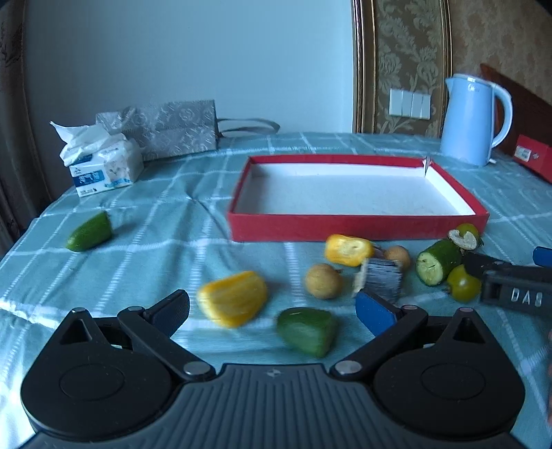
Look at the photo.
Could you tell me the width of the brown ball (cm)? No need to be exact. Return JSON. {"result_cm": 3}
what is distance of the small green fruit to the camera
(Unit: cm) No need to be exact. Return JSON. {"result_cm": 17}
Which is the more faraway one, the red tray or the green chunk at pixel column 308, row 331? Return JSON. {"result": "red tray"}
